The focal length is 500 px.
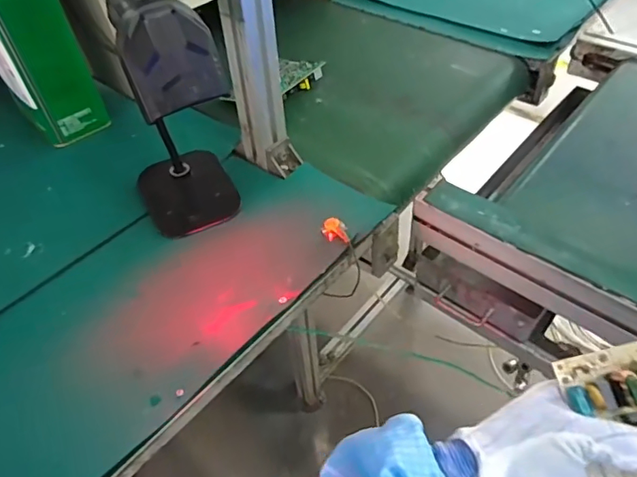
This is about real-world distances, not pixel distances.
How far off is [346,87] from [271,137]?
7.70 inches

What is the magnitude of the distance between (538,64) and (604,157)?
0.863ft

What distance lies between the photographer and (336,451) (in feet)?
1.115

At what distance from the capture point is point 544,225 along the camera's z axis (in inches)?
19.76

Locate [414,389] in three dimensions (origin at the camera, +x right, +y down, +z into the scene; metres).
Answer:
(0.222, 0.348, 1.162)

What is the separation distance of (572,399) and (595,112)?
456 mm

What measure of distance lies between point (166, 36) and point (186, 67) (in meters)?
0.026

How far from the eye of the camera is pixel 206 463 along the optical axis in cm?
140.2

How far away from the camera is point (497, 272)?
52.7cm

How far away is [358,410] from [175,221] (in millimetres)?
799

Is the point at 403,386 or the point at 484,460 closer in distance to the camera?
the point at 484,460

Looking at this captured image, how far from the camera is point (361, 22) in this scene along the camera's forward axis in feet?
2.917

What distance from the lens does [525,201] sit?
523mm

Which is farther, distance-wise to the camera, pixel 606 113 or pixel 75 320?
pixel 606 113

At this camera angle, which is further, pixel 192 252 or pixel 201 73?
pixel 192 252

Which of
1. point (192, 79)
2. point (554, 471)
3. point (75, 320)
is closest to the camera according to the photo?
point (554, 471)

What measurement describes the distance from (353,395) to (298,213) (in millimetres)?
728

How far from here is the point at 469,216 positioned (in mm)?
512

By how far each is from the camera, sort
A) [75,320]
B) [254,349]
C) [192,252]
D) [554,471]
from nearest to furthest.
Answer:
1. [554,471]
2. [254,349]
3. [75,320]
4. [192,252]

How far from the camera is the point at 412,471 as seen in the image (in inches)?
11.40

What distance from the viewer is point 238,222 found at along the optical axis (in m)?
0.618

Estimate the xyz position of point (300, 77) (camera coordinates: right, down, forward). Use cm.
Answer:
(-2.7, -23.6, 72.8)

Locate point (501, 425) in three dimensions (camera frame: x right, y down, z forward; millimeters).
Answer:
(114, 116, 314)
